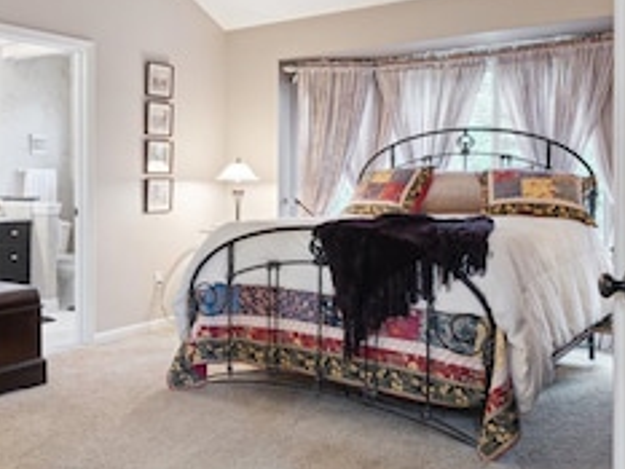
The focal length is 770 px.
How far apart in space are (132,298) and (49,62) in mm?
2793

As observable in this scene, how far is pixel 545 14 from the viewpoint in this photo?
16.5ft

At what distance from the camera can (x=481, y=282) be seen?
326 cm

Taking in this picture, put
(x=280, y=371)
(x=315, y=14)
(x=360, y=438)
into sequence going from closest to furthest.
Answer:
(x=360, y=438) < (x=280, y=371) < (x=315, y=14)

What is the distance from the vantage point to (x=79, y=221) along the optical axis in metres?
4.70

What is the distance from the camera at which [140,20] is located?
16.7 ft

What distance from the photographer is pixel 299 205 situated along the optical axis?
6.13 m

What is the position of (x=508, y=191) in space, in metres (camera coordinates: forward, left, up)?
(5.00, -1.10, 0.28)

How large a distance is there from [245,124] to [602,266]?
2694 mm

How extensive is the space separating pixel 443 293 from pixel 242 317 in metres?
1.00

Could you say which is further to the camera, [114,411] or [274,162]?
[274,162]

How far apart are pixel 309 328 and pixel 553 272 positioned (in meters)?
1.10

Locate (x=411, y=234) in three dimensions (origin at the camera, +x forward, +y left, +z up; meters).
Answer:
(3.38, -0.37, 0.01)

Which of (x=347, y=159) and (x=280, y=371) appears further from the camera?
(x=347, y=159)

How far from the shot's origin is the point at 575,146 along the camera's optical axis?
550 cm

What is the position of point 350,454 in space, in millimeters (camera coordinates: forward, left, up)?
(3135, -108, -831)

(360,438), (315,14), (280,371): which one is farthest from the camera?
(315,14)

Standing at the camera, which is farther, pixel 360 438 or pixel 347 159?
pixel 347 159

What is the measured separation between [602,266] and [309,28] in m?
2.54

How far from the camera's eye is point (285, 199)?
20.0 ft

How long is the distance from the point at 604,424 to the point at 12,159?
16.5 ft

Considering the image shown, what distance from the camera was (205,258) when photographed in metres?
3.85

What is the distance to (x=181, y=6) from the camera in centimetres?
550
